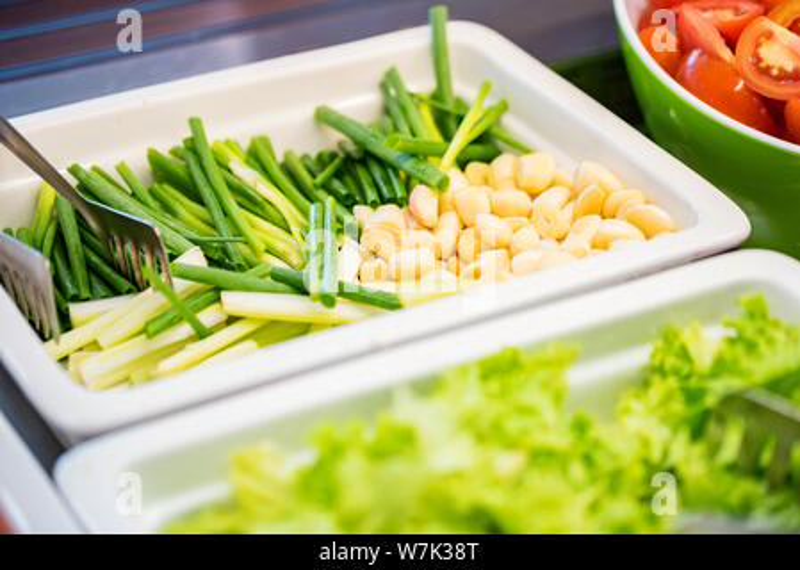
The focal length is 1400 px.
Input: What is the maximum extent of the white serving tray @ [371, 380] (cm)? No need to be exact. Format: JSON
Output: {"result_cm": 27}
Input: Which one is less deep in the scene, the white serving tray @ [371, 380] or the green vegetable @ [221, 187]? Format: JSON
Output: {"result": "white serving tray"}
